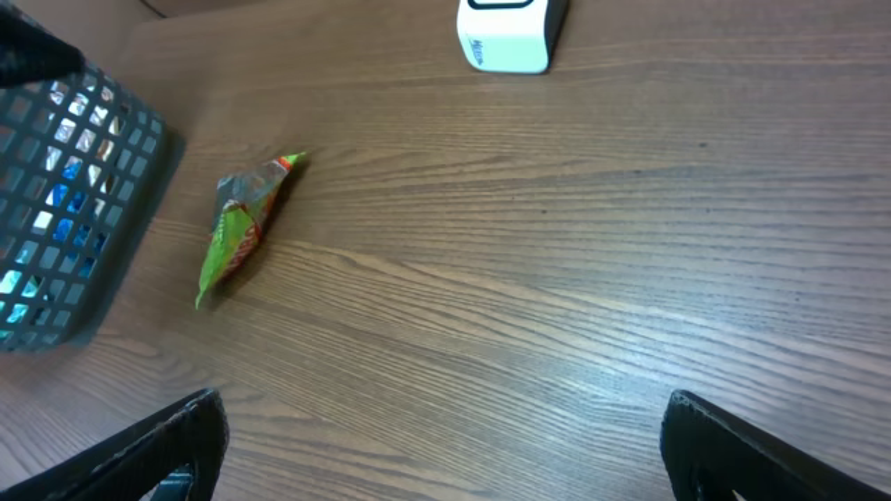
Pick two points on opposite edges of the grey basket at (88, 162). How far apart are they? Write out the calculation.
Actual size ≈ 35.3 cm
Opposite edges: (89, 64), (89, 336)
Size in the image = 336 - 64 = 272 px
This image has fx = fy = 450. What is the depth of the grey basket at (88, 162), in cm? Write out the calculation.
Distance = focal length × actual size / size in the image = 450 × 35.3 / 272 = 58.4 cm
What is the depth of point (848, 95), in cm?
33.1
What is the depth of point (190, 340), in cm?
53.2
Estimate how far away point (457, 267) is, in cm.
41.8
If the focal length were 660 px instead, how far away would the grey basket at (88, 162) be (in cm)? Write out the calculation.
Distance = focal length × actual size / size in the image = 660 × 35.3 / 272 = 85.7 cm
